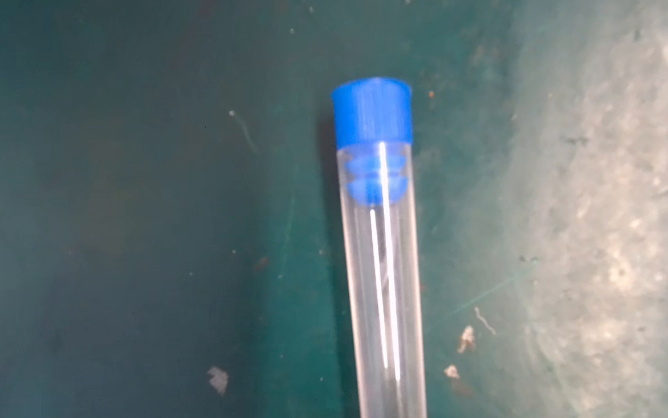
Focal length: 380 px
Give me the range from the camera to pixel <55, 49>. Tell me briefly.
Along the camera's viewing axis, pixel <55, 49> is 10.2 cm out.

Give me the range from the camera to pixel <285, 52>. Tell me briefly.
Along the camera's viewing axis, pixel <285, 52> is 9.1 cm out.

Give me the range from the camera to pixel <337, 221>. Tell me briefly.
Along the camera's viewing axis, pixel <337, 221> is 8.8 cm out.

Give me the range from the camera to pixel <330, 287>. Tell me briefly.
Along the camera's viewing axis, pixel <330, 287> is 8.8 cm out.

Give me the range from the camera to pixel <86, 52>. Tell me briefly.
Along the camera's viewing axis, pixel <86, 52> is 10.0 cm out.

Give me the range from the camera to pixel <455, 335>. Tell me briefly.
Along the camera's viewing axis, pixel <455, 335> is 8.2 cm out.

